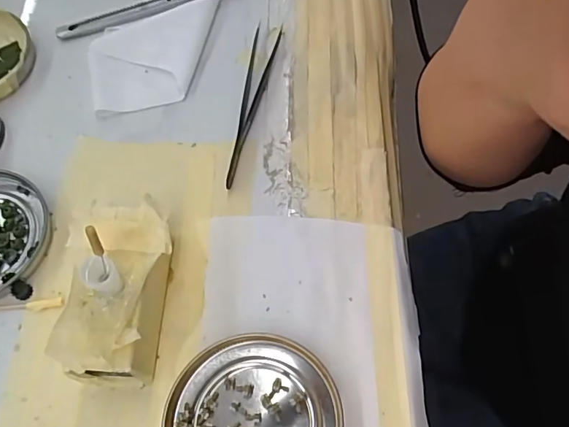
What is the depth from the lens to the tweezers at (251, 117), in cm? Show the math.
Edges: (277, 31), (229, 190)
Real size across the line of sight: about 10.3 cm
Size in pixels = sqrt((277 - 229)^2 + (190 - 31)^2) = 166 px
Focal length: about 470 px
Depth = focal length * real size / size in pixels = 470 * 10.3 / 166 = 29.2 cm
